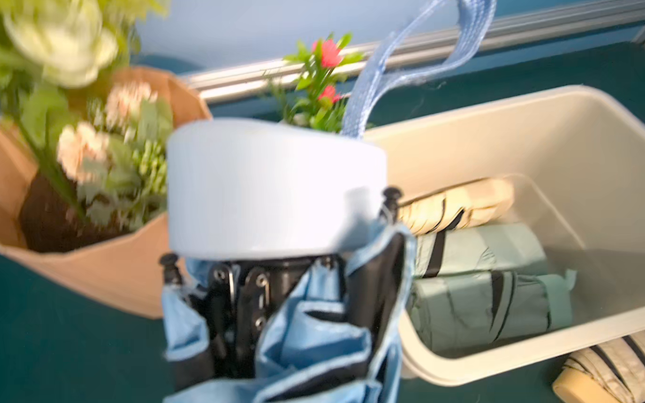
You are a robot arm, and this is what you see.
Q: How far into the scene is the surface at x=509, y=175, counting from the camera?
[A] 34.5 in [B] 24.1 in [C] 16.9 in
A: [C] 16.9 in
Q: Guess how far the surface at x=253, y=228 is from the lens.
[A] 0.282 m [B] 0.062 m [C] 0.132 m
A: [B] 0.062 m
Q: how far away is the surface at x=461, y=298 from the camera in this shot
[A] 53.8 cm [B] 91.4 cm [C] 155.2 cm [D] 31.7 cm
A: [D] 31.7 cm
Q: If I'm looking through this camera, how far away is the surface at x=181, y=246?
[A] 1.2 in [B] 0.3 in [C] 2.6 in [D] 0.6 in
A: [C] 2.6 in
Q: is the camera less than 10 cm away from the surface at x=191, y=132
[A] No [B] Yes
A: [B] Yes
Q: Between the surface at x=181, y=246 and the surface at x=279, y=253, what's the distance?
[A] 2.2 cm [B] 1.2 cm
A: [A] 2.2 cm
